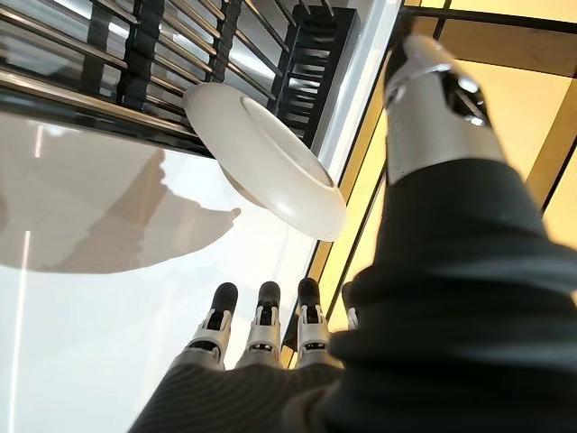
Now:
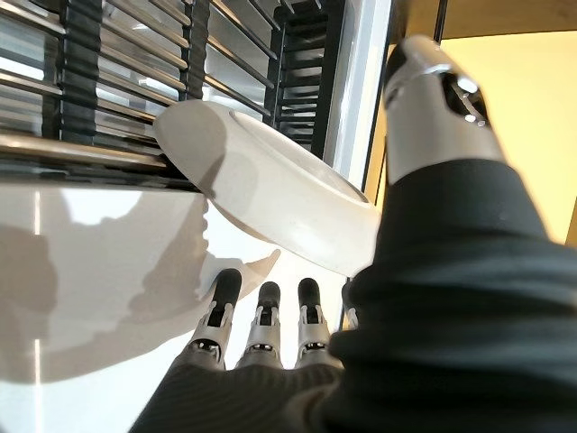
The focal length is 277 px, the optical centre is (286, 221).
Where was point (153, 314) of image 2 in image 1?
[182, 231]
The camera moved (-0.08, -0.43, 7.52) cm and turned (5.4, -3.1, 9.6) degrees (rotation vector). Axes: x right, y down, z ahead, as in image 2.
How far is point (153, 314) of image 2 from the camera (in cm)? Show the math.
Same point in image 1: (182, 231)
Lens distortion: small
With the camera's turn undone = (182, 231) rotated by (-5.4, 3.1, -9.6) degrees = (203, 273)
Parallax in x = 203 - 153 = 50 px
Pixels from centre = 203 - 286 = -83 px
Depth = (focal length * move right - pixels from centre * move ahead) / parallax = (277 * (-0.08) - (-83) * 7.52) / 50 = (-22.16 - (-624.16)) / 50 = 602 / 50 = 12.0 cm
